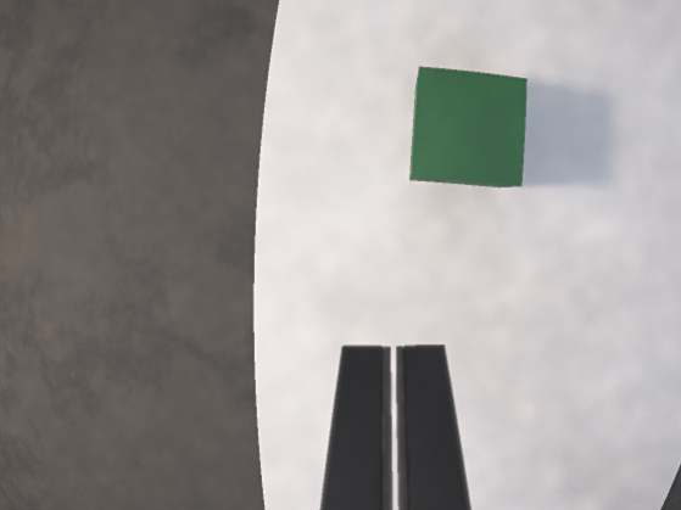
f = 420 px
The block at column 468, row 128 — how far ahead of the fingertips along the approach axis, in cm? 10.0 centimeters from the fingertips.
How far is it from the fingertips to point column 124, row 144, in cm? Point column 124, row 144 is 21.1 centimeters away.
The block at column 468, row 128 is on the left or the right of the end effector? Right, I think.
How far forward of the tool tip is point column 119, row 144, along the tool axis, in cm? I'd say 14.4 centimeters.
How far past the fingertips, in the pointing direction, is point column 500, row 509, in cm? Still 1.7 centimeters.
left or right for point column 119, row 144 It's left for point column 119, row 144.
